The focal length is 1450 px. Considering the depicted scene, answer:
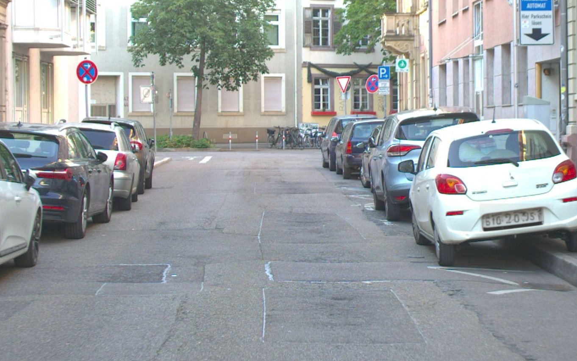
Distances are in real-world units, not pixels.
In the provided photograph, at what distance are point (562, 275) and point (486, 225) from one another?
3.38 feet

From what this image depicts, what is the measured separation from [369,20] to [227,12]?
7798mm

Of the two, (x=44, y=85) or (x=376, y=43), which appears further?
(x=376, y=43)

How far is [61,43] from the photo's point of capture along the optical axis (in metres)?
36.5

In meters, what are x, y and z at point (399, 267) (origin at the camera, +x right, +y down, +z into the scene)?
(1.19, 0.93, 15.59)

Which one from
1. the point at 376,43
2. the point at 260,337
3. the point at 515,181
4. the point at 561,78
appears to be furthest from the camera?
the point at 376,43

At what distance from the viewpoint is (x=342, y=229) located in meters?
20.4

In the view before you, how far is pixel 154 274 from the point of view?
1484 cm

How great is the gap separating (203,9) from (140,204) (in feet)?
153

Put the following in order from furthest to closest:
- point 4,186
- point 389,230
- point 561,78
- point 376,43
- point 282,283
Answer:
point 376,43 → point 561,78 → point 389,230 → point 282,283 → point 4,186

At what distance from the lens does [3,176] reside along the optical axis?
42.4 feet

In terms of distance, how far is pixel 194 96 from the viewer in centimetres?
7829

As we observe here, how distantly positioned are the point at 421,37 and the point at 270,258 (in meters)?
37.2

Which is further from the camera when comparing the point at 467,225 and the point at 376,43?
the point at 376,43

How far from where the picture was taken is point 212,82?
7232 cm

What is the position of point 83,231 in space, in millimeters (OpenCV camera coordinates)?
(-2690, 665, 19089)

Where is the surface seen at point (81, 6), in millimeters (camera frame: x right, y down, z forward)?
(-5390, -4511, 37828)

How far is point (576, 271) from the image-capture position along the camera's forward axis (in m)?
14.8

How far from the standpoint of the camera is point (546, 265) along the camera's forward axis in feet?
51.3

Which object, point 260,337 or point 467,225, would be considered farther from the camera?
point 467,225

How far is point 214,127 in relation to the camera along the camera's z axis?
78528 millimetres

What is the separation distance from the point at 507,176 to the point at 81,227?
6.32 m

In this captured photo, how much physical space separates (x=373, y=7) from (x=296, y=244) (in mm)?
56741
